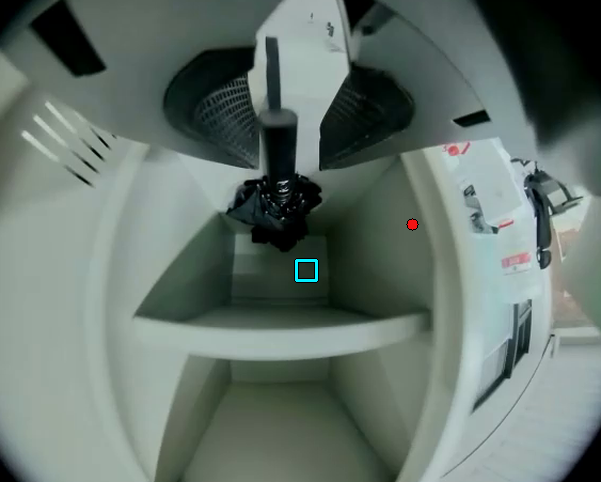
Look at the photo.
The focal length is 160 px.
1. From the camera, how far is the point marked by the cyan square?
48.9 centimeters
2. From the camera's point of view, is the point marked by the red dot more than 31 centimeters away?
no
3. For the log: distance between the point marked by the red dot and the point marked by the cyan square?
35.6 centimeters
